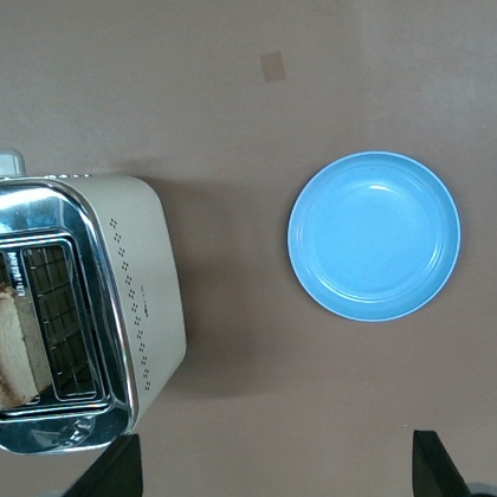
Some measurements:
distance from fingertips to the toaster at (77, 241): 11 inches.
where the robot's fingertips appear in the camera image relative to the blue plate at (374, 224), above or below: Below.
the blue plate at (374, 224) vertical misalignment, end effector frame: 3 inches up.
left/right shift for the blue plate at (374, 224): 3 inches right.
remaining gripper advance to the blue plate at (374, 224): 15 inches.
